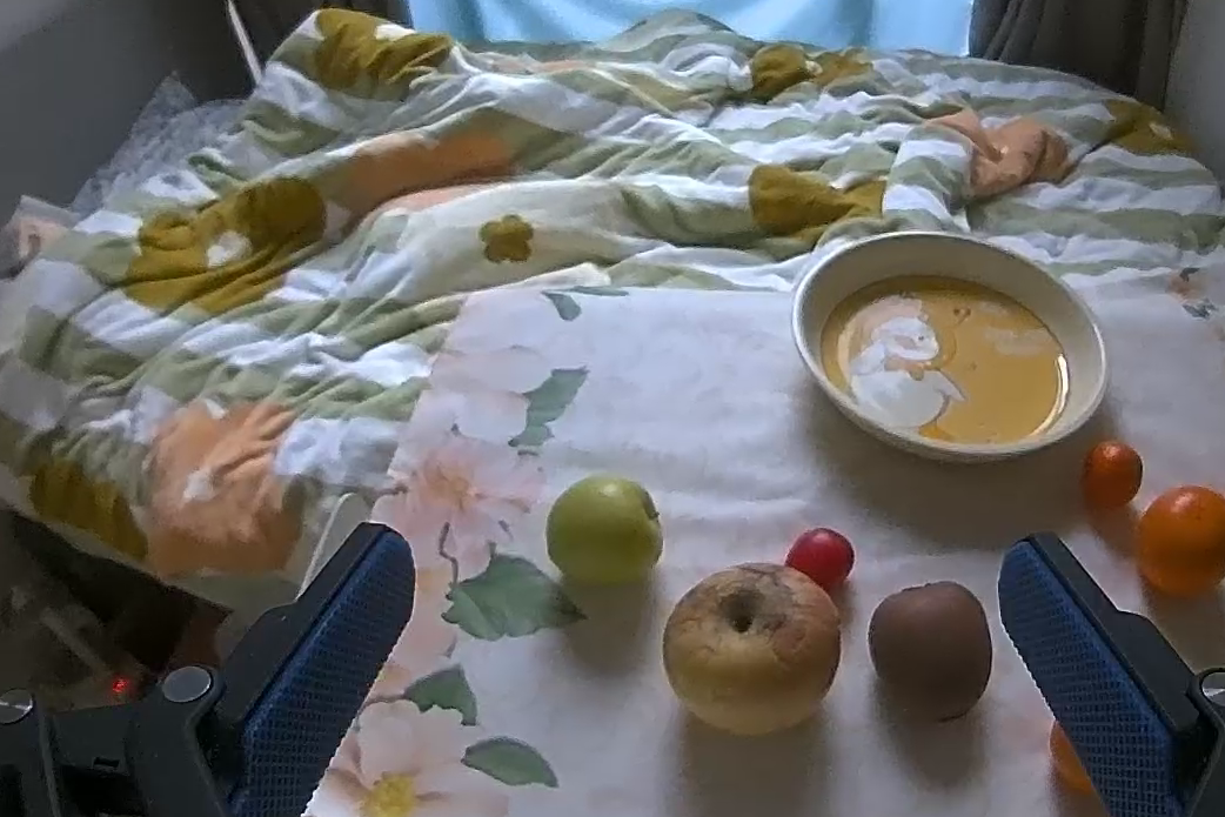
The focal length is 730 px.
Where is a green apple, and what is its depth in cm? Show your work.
Pixel: (600, 530)
Edges: (547, 530), (661, 530)
Size in pixels = 661 - 547 = 114 px
Actual size ≈ 5.2 cm
Depth = focal length × actual size / size in pixels = 730 × 5.2 / 114 = 33.3 cm
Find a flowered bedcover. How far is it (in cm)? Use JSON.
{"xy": [208, 366], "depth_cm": 72.1}
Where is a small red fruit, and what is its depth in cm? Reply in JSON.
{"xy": [822, 556], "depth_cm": 32.3}
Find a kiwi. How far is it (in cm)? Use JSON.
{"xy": [926, 636], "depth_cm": 27.3}
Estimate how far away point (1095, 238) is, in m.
0.88
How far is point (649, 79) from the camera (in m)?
1.13
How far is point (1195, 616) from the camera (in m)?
0.30
